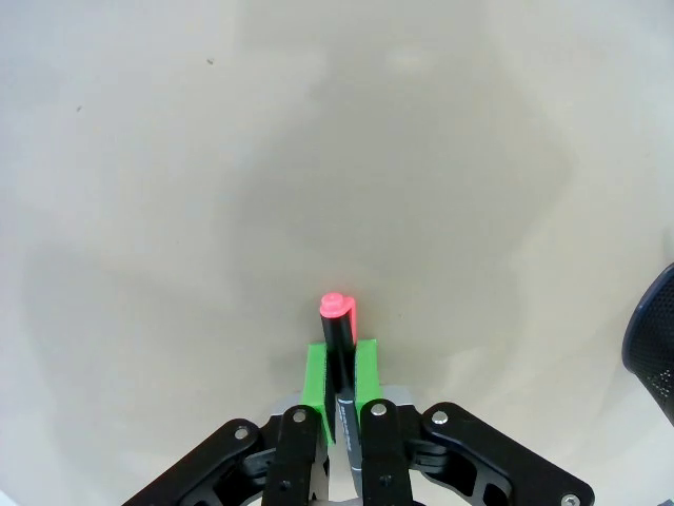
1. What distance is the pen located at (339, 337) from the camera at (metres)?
0.141 metres
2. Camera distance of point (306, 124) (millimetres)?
119 millimetres
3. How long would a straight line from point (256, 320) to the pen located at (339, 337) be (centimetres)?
3.6 centimetres
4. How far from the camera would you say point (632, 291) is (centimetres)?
14.8 centimetres
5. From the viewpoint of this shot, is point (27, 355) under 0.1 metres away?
No
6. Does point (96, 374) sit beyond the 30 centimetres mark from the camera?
No
